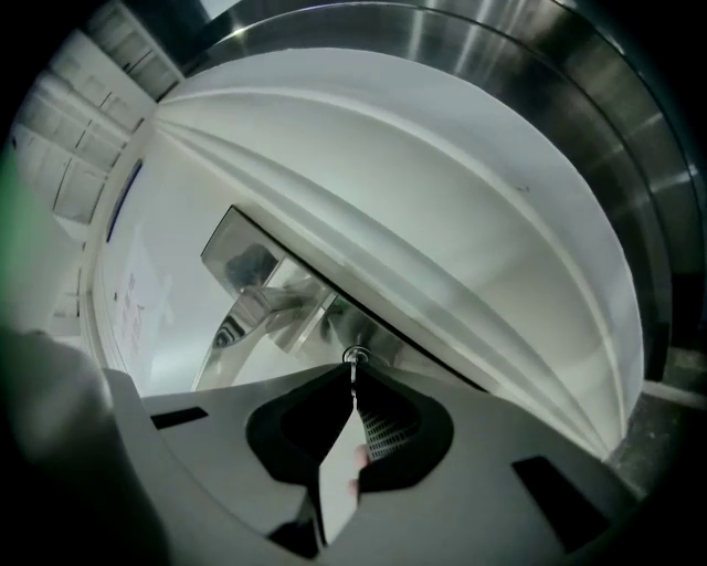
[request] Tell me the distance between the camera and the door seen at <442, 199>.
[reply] 4 in
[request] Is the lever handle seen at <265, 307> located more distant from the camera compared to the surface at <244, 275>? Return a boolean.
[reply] false
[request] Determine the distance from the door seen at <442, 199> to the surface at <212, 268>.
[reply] 9 in
